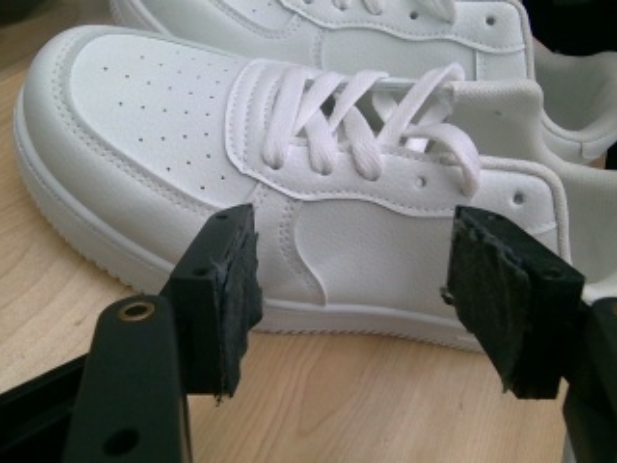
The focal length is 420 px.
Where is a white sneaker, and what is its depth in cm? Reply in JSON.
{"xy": [172, 130], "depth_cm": 12.9}
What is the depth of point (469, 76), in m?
0.18
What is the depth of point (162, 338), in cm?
6.3
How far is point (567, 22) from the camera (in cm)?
47.2
